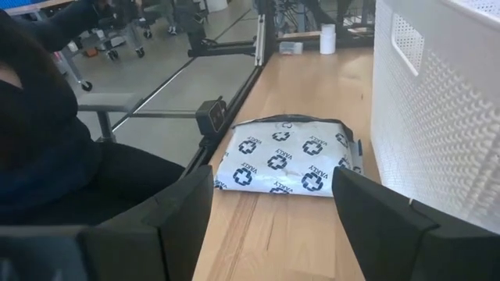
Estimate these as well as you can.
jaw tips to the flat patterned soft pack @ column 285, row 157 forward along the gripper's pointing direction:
19.0cm.
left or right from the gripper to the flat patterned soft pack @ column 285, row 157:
Right.
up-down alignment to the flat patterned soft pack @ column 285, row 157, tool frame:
Down: 7.5cm.
